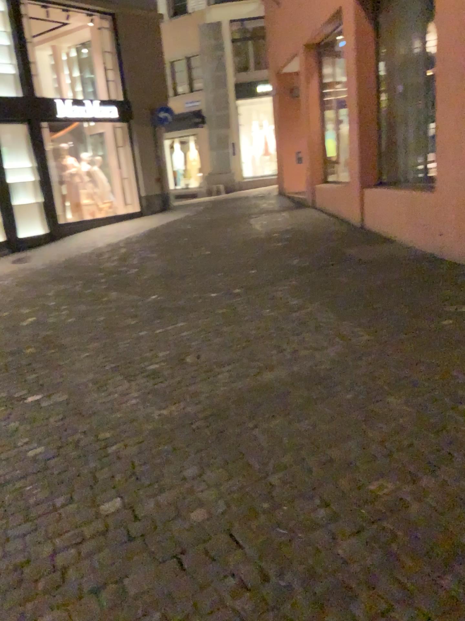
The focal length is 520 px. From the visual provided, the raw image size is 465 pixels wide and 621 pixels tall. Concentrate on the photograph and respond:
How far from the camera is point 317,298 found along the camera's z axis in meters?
4.72

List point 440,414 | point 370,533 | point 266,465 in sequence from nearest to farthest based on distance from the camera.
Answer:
1. point 370,533
2. point 266,465
3. point 440,414

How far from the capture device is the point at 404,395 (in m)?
2.76

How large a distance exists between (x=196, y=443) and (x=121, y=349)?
1889 millimetres

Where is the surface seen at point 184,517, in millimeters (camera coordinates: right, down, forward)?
(-193, 867, 2109)

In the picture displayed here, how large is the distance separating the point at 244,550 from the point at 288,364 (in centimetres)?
167

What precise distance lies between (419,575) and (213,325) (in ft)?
9.98

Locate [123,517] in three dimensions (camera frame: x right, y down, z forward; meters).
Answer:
(-0.45, 0.89, 2.18)

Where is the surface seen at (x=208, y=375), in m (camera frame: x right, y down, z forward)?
(-0.16, 0.48, 3.47)

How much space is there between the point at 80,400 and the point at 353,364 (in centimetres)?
183

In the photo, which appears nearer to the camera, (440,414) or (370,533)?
(370,533)

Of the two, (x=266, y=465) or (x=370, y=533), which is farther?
(x=266, y=465)

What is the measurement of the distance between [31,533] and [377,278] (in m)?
3.80

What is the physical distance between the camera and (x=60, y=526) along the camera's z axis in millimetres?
2186

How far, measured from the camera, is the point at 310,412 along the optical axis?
2.76m

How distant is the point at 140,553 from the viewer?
6.39 feet

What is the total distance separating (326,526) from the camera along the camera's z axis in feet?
6.26

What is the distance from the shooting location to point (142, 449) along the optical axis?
2.70m

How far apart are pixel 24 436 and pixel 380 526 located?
7.11 feet

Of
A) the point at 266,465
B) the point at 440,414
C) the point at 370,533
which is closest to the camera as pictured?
the point at 370,533

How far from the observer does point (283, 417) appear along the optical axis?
9.05 ft

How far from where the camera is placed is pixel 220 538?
6.39 ft
